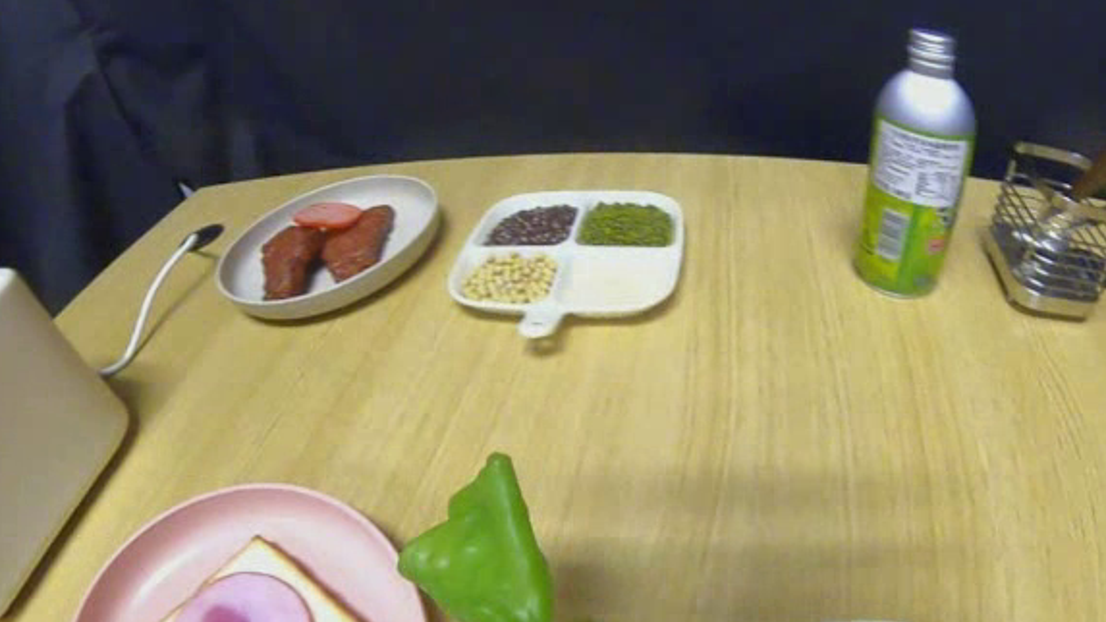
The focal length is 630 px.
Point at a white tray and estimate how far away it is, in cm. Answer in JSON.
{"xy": [610, 277], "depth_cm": 40.5}
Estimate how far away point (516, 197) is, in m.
0.499
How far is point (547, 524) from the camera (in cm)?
29.0
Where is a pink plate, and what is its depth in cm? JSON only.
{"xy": [309, 524], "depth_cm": 29.0}
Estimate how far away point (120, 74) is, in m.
0.818
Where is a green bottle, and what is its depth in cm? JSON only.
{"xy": [919, 113], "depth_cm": 26.1}
